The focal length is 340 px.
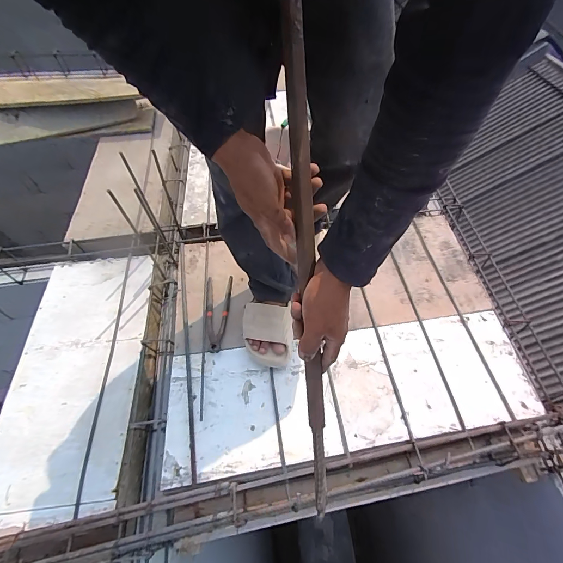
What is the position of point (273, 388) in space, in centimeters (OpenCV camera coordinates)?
(-1.7, 24.9, 82.6)

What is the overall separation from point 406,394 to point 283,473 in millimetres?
324

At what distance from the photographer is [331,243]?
0.389 m

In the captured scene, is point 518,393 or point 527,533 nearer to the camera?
point 518,393

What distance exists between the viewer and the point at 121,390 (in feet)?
2.795

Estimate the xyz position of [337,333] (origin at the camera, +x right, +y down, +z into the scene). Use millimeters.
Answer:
(73, 65, 431)

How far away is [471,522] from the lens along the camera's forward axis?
4.420ft

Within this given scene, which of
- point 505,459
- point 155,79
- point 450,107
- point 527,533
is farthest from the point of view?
point 527,533

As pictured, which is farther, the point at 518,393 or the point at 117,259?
the point at 117,259

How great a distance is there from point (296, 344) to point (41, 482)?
1.960ft

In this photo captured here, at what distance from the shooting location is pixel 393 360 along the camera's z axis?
0.847m

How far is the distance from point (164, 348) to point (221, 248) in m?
0.330

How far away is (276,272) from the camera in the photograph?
829 millimetres

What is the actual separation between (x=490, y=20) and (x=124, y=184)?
47.76 inches

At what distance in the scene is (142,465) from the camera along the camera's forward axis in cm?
84.5

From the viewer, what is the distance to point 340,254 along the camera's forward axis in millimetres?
378

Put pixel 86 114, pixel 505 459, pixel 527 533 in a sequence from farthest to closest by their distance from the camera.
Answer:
pixel 86 114 → pixel 527 533 → pixel 505 459

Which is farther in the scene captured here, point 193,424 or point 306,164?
point 193,424

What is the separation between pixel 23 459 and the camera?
0.792 meters

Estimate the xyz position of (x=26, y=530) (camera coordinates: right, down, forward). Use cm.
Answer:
(-48.0, 46.8, 72.2)

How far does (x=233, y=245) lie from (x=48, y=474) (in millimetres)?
614

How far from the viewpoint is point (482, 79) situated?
238 mm

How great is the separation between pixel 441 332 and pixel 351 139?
1.953 ft
